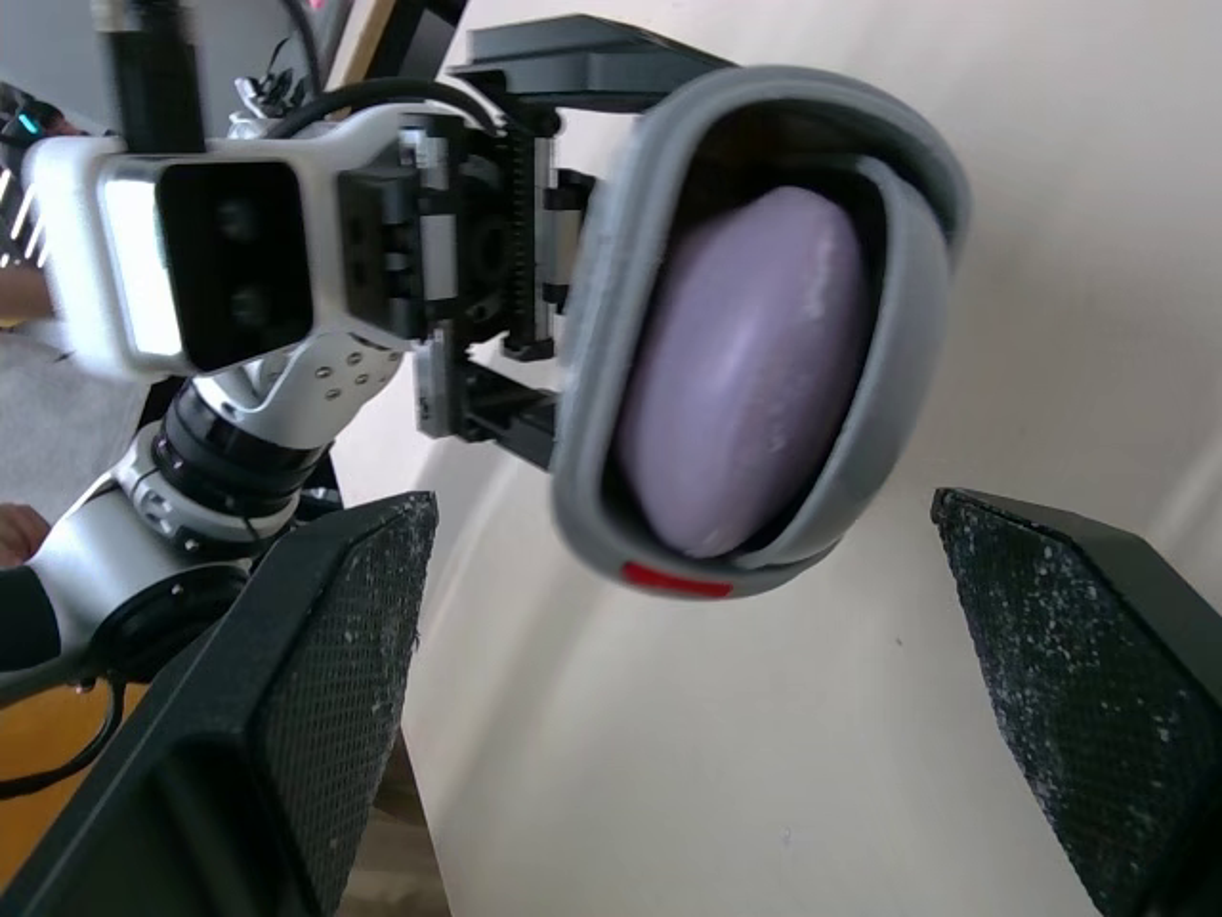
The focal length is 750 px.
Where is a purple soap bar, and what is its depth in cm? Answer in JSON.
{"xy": [760, 316], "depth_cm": 7.2}
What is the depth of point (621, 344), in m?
0.08
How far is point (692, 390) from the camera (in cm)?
7.6
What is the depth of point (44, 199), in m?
0.14
